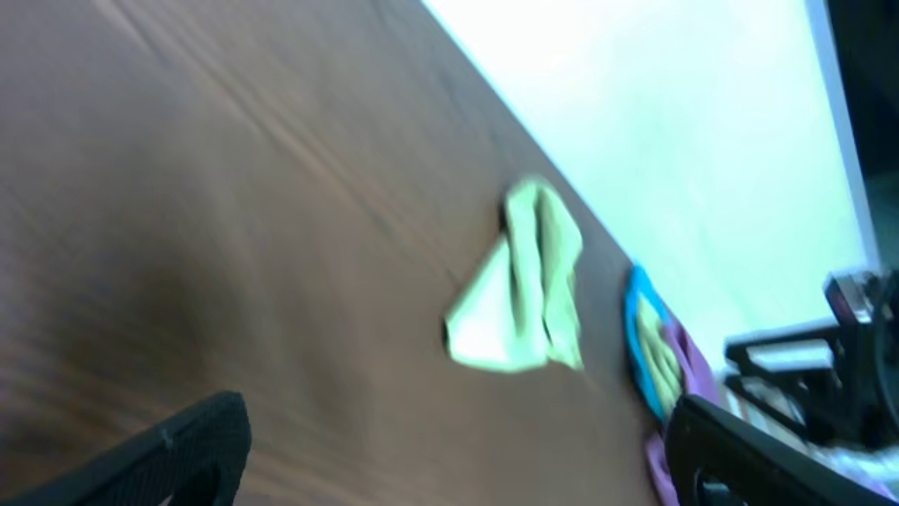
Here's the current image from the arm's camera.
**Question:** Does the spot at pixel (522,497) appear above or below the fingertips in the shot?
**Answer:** In the shot, the spot at pixel (522,497) is below the fingertips.

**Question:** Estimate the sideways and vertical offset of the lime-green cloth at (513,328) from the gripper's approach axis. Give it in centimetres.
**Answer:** The sideways and vertical offset from the gripper's axis to the lime-green cloth at (513,328) is 6 cm right and 18 cm down.

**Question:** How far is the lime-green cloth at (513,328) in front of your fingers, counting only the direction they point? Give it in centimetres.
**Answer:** The gripper's remaining advance to be level with the lime-green cloth at (513,328) is 28 cm.

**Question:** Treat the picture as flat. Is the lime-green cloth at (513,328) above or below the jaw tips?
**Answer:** The lime-green cloth at (513,328) appears above the jaw tips in the picture.

